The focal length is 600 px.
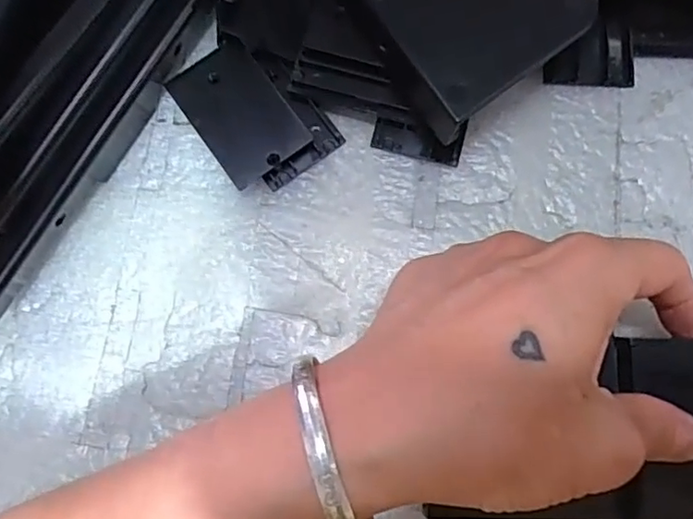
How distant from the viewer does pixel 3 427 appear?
0.722ft

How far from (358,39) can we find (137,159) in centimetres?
10.2

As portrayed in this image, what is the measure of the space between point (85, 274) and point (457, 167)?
0.505 feet

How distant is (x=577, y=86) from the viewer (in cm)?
24.3

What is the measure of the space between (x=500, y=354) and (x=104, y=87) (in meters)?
0.165

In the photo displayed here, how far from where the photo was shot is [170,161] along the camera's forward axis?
9.61 inches

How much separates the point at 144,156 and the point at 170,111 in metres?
0.022

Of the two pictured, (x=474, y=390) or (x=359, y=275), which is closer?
(x=474, y=390)

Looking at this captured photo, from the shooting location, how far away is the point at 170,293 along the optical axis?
0.233m

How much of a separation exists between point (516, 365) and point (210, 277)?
0.131 metres

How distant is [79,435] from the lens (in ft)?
0.725

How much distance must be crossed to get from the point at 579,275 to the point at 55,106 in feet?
0.570

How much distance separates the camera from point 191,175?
243 millimetres

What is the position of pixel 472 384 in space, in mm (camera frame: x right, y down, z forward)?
(30, 30, 141)

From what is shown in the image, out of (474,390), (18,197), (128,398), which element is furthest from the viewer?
(128,398)

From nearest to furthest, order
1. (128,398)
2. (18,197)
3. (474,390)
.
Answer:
1. (474,390)
2. (18,197)
3. (128,398)

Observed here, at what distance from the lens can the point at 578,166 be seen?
0.780 ft

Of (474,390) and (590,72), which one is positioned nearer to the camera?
(474,390)

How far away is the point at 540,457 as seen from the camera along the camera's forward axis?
0.463 ft

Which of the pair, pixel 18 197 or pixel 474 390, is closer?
pixel 474 390

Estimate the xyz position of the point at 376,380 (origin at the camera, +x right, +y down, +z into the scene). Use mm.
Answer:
(7, 29, 144)

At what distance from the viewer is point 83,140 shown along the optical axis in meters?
0.215

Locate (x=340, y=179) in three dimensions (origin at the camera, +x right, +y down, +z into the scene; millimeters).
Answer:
(-2, -32, 240)
